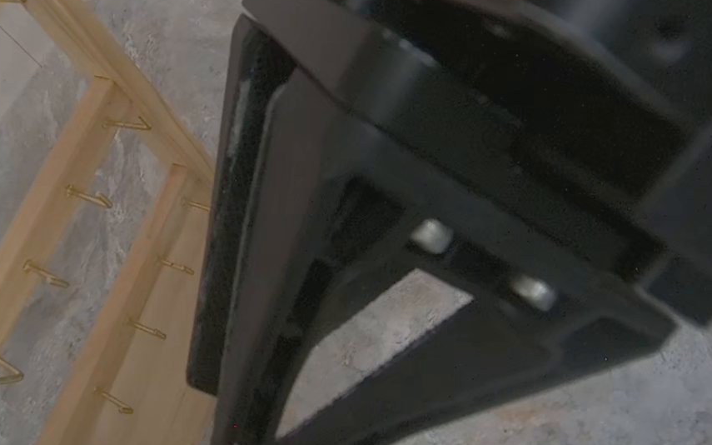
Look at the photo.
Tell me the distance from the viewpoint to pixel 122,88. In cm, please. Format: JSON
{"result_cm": 27.8}

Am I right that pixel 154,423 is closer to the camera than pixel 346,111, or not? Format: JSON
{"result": false}

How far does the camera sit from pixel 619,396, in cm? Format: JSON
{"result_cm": 34.1}

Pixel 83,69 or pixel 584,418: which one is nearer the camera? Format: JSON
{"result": "pixel 83,69"}

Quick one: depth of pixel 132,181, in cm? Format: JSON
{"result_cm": 47.0}

